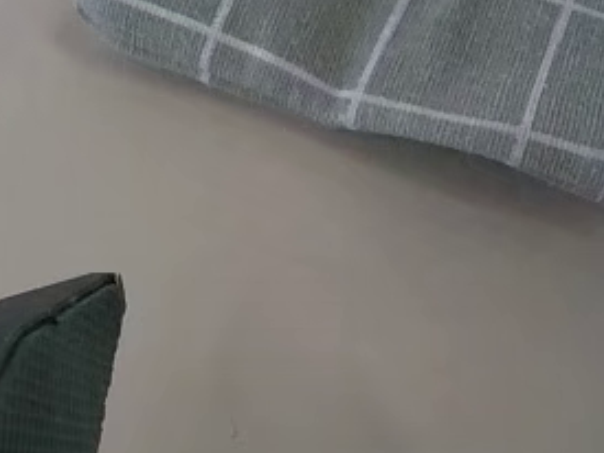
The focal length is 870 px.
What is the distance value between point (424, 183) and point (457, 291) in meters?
0.024

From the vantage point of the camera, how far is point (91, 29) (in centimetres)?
18.1

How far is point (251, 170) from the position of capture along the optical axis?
0.164m

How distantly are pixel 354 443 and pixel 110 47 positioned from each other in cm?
9.6

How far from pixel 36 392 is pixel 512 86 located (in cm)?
12.0

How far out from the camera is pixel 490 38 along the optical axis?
17.6 cm

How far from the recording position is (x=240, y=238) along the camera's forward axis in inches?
6.07

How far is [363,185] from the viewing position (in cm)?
16.5

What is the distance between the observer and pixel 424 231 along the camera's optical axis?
160mm

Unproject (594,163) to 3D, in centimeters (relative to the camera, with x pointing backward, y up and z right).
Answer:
(-16.1, 1.2, 5.5)

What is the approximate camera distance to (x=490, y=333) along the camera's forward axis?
0.485ft

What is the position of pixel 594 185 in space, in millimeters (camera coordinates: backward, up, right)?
(-162, 8, 55)

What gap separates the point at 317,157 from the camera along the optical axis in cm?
16.7

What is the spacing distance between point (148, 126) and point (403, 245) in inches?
2.11

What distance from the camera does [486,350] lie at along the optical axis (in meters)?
0.146

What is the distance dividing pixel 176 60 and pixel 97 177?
1.16 inches

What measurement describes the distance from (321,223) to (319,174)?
0.036 feet

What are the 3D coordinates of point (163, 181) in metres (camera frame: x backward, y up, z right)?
(-0.160, 0.008, -0.025)
